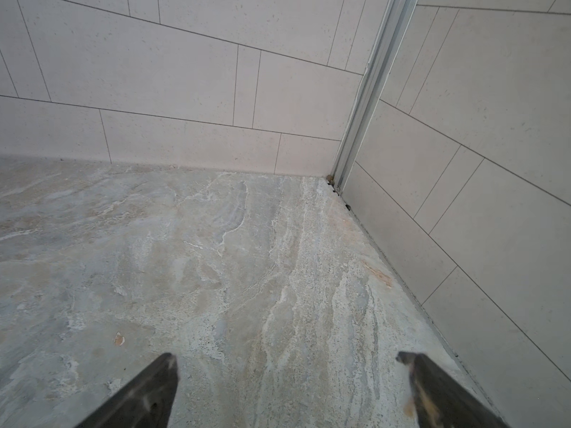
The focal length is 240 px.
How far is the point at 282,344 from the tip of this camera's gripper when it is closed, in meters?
0.159

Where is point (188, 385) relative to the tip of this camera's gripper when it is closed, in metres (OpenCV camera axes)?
(-0.081, 0.077, 0.103)

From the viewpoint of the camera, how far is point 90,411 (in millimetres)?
168

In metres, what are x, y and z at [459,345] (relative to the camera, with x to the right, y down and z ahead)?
(0.242, 0.171, 0.319)

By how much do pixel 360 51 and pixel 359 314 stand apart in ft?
1.403

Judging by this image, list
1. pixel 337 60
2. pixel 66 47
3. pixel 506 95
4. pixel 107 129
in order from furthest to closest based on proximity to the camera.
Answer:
pixel 337 60, pixel 107 129, pixel 66 47, pixel 506 95

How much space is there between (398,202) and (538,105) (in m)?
0.204

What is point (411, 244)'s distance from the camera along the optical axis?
1.313ft

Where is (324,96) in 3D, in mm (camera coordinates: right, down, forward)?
(76, -211, 483)

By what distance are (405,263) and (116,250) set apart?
42.8 centimetres

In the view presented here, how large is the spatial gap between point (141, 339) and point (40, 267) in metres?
0.138

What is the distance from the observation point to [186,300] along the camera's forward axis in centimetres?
25.0

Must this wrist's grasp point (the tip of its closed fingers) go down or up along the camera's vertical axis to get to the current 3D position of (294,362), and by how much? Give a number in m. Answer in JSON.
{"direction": "down", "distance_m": 0.079}

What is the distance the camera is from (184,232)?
0.327 meters

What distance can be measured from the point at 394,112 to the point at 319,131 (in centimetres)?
14.8

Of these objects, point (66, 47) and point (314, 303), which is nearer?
point (314, 303)

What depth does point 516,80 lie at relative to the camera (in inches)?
11.03

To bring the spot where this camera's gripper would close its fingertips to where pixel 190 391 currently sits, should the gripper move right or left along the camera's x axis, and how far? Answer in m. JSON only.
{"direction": "left", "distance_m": 0.078}

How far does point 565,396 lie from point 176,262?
43.0 cm

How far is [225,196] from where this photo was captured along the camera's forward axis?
1.343ft

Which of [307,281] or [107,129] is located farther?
[107,129]

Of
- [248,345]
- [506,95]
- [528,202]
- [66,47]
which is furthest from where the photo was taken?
[66,47]

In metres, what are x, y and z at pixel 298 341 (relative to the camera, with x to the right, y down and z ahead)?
(0.013, 0.125, 0.241)

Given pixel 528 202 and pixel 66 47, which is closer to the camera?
pixel 528 202

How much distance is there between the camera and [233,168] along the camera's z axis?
51.3cm

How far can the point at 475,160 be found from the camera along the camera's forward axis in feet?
1.031

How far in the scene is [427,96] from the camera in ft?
1.257
